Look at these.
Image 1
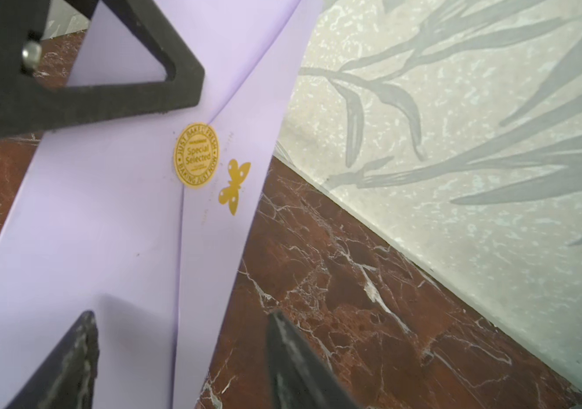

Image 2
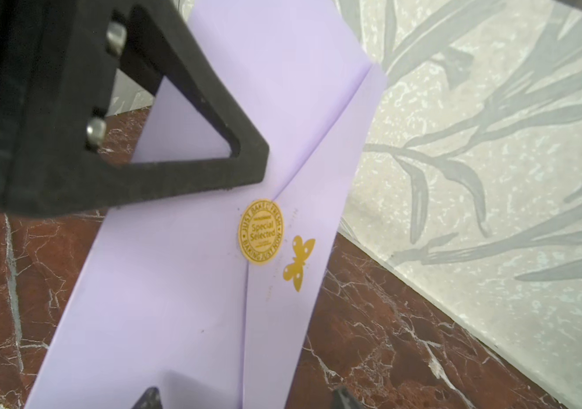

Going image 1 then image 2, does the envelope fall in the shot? Yes.
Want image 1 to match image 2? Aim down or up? Up.
